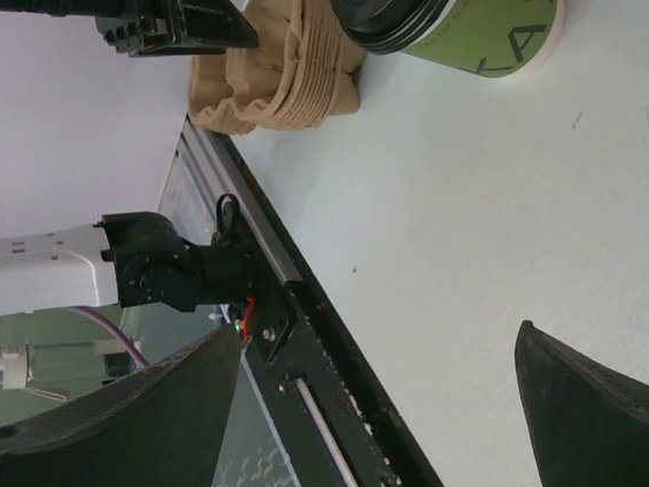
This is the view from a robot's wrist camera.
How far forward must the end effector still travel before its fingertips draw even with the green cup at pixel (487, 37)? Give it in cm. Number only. 17.5
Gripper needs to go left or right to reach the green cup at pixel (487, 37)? right
